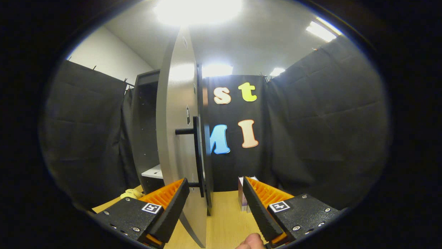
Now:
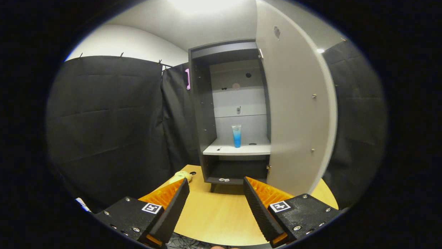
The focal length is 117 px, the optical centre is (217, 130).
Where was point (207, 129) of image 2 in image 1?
[146, 154]
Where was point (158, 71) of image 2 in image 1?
[121, 90]
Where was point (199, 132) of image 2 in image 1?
[137, 155]
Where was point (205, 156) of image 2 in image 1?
[144, 177]
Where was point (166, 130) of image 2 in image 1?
[121, 151]
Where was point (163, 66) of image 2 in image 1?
[128, 85]
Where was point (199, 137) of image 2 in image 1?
[137, 159]
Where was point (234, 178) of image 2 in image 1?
hidden
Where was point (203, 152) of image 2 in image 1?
[142, 173]
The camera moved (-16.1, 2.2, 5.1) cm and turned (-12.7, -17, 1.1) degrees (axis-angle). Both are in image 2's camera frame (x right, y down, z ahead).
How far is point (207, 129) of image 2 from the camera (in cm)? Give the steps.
Same point in image 1: (146, 154)
Lens distortion: too large to triangulate
Depth by eye ≈ 64.8 cm
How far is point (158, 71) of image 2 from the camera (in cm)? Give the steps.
Same point in image 1: (121, 90)
Lens distortion: too large to triangulate
Depth by eye ≈ 113.4 cm
